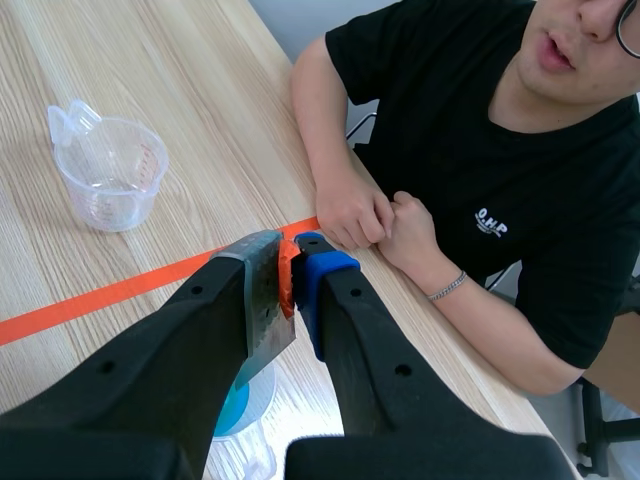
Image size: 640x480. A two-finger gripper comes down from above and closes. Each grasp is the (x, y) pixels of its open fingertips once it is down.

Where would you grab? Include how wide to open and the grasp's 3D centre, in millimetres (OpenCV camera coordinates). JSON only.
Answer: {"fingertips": [[34, 197], [97, 181]], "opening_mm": 52, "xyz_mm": [-234, -45, 351]}

